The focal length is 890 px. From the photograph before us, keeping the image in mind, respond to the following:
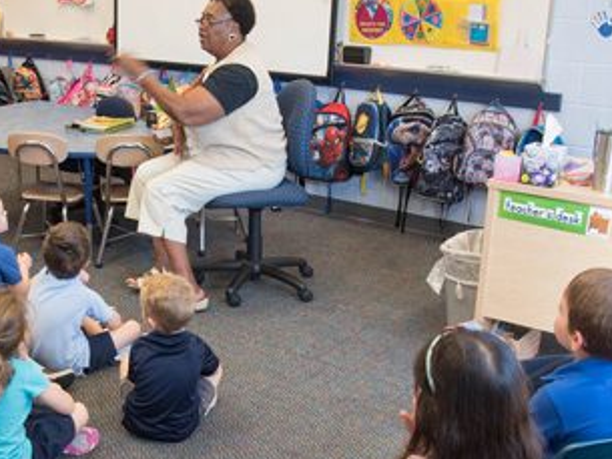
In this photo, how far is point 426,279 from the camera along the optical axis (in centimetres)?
458

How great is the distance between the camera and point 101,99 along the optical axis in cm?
537

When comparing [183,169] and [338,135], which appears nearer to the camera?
[183,169]

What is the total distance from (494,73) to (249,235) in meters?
1.67

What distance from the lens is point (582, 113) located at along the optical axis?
4814 millimetres

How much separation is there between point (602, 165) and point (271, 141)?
146 centimetres

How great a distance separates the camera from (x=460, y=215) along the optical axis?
5323 millimetres

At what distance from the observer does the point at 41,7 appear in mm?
6730

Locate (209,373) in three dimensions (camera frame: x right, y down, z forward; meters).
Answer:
(-0.33, 0.49, 2.98)

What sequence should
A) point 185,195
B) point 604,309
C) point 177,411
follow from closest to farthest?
point 604,309 < point 177,411 < point 185,195

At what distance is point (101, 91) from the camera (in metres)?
6.23

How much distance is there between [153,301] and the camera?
2720 mm

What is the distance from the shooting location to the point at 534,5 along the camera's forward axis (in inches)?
188

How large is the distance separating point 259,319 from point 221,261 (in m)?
0.55

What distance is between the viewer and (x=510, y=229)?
11.1ft

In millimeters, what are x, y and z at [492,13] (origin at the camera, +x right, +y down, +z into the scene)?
(956, -1128, 4882)

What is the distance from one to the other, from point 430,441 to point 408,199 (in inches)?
150

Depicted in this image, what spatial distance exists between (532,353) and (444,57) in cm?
210

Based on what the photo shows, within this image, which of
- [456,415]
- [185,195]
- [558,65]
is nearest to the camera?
[456,415]

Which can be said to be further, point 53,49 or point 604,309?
point 53,49

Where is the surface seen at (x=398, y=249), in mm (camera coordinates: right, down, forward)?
(500, 115, 5042)

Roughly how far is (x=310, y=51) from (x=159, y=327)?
3044mm

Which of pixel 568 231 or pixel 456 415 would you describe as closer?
pixel 456 415
